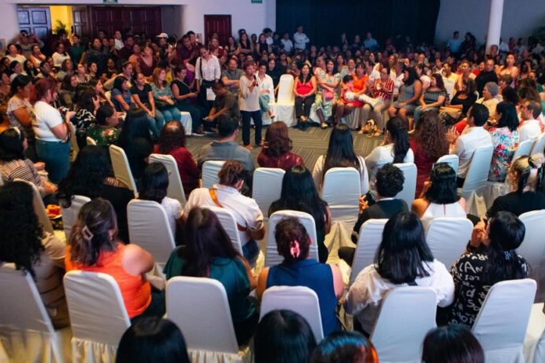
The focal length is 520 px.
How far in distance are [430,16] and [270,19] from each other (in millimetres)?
7163

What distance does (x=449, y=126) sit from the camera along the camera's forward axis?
7183mm

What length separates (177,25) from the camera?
13.8m

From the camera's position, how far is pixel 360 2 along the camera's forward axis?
1738 cm

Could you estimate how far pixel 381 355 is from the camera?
263 cm

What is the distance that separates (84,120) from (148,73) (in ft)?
10.9

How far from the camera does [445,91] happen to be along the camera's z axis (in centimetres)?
878

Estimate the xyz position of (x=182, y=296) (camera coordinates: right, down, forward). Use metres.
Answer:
(-0.43, 0.55, 2.57)

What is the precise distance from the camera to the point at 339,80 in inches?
411

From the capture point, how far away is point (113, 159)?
17.4 feet

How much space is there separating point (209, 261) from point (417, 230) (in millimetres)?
1072

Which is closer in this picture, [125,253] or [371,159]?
[125,253]

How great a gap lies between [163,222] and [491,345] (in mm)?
2206

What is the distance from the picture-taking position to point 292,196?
3.61 m

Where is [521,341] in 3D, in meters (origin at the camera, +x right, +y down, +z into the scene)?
(1.32, 0.85, 2.72)

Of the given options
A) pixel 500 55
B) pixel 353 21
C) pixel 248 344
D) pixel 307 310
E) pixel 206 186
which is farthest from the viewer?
pixel 353 21

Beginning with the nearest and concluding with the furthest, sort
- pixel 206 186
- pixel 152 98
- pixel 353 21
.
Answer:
1. pixel 206 186
2. pixel 152 98
3. pixel 353 21

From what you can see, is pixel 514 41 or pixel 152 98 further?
pixel 514 41

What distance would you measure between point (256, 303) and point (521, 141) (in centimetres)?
401

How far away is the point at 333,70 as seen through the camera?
36.0 ft

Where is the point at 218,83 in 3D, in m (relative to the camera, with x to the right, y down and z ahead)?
(-0.95, -1.73, 9.28)

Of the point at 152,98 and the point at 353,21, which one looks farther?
the point at 353,21

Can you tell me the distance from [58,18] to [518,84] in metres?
10.8
